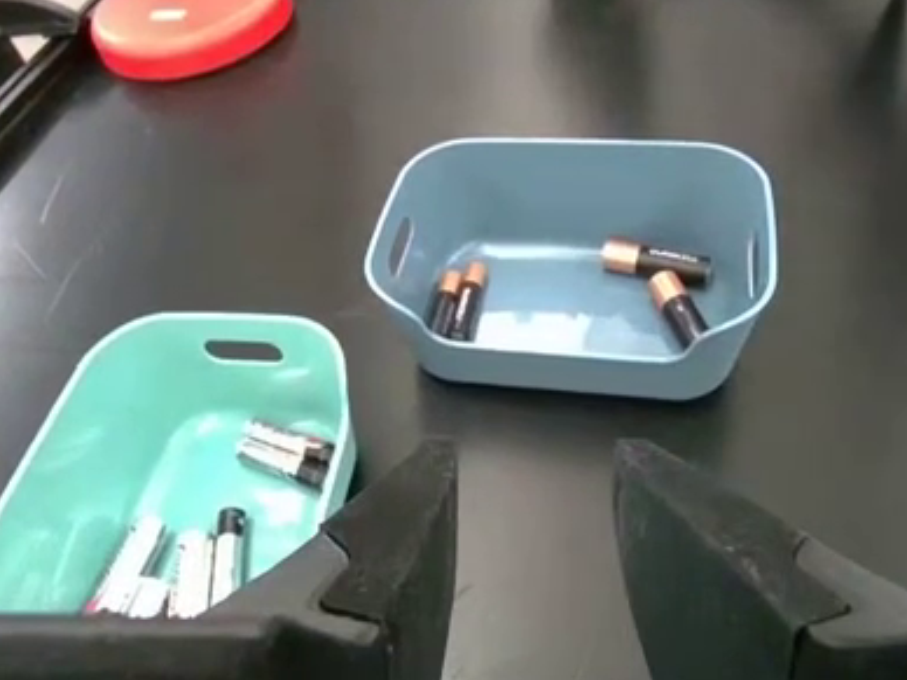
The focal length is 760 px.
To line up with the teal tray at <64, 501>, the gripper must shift left.
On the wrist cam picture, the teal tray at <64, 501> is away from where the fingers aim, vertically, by 3.7 inches down.
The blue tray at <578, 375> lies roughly 7.8 inches from the fingertips.
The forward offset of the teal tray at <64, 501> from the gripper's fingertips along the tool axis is 5.7 inches.
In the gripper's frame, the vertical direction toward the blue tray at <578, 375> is down.
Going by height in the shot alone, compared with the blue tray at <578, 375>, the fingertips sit lower.
